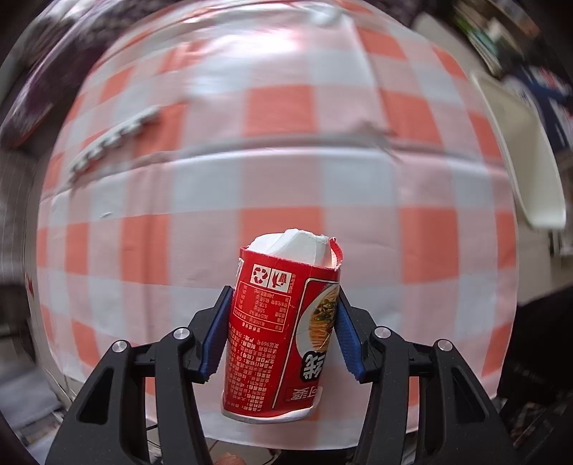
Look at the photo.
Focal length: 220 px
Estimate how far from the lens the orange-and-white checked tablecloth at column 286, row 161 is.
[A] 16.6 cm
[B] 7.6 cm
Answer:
A
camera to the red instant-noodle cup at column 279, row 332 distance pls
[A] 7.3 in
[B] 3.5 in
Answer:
B
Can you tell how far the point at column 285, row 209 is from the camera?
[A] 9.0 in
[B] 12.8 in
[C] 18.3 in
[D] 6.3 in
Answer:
D
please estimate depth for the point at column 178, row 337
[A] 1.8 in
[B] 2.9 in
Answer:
B
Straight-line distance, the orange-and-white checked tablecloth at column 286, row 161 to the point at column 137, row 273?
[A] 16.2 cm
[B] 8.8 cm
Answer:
A
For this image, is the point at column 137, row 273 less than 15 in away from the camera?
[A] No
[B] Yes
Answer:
B
